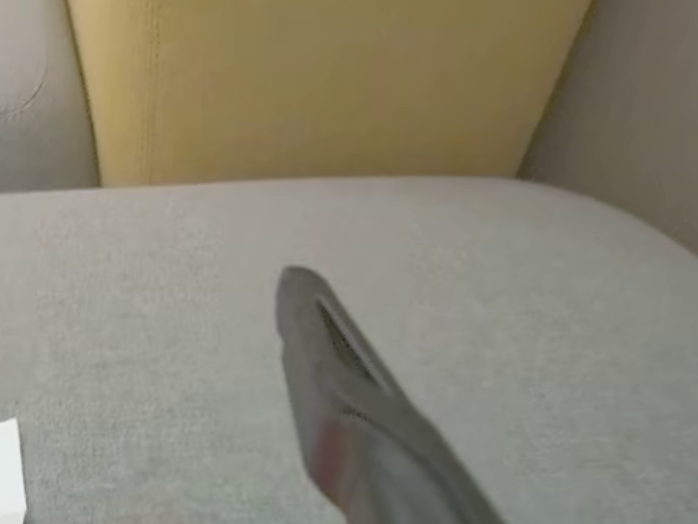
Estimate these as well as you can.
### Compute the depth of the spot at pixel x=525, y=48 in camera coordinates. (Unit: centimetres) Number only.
49.9

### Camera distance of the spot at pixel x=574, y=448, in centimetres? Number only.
27.3

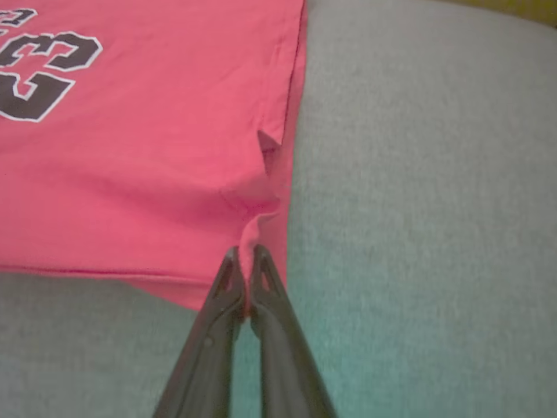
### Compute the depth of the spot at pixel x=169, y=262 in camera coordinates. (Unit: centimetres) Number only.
12.6

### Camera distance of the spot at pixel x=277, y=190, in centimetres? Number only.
15.8

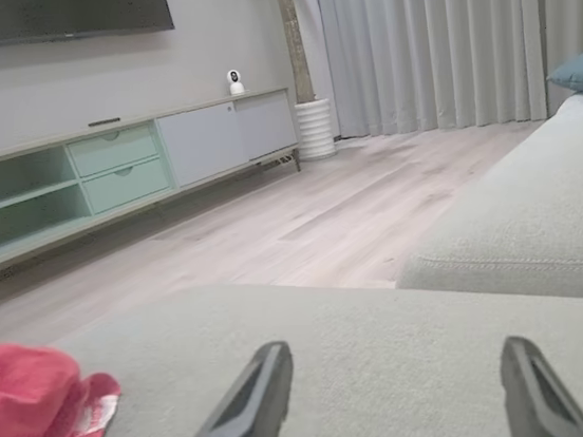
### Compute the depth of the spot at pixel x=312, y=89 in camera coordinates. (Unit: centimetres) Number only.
379.7

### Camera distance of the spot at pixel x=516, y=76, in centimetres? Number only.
351.7

